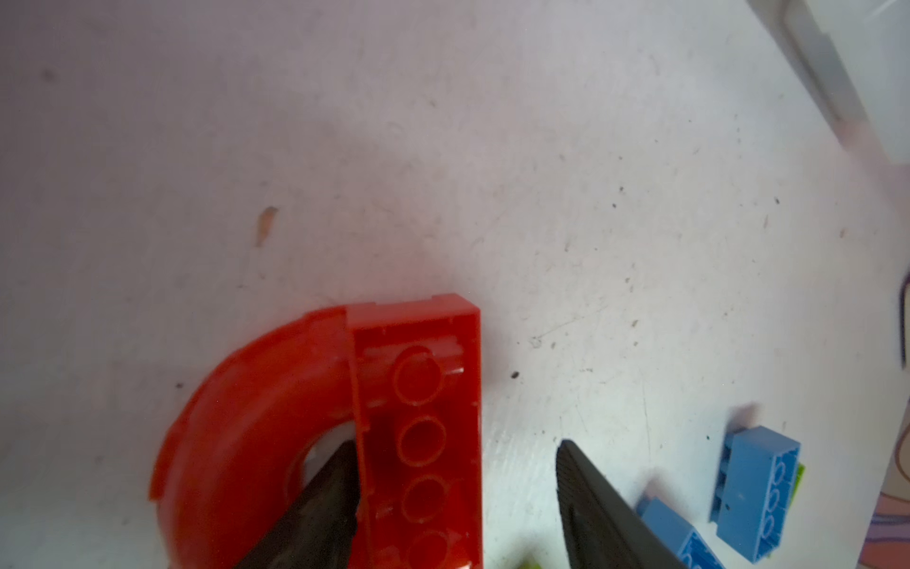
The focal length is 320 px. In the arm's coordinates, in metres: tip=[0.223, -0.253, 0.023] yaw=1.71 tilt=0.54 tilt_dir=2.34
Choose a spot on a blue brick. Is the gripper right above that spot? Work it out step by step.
Blue brick: at (759, 461)
Where the gripper would land: (434, 431)
Gap right in the image ≈ 0.188 m
Gap up in the image ≈ -0.058 m
Image right, in the arm's axes = (cos(yaw), sin(yaw)) = (cos(1.71), sin(1.71)) = (-0.139, 0.990)
Image up, in the arm's axes = (-sin(yaw), cos(yaw)) = (-0.990, -0.139)
Move = gap right × image right + gap up × image up = 0.188 × (-0.139, 0.990) + (-0.058) × (-0.990, -0.139) = (0.031, 0.194) m
Target = tip + move = (0.223, -0.253) + (0.031, 0.194) = (0.254, -0.059) m
Distance to move = √(0.031² + 0.194²) = 0.196 m
Lined up (within 0.02 m)? 0.196 ≥ 0.02, so no
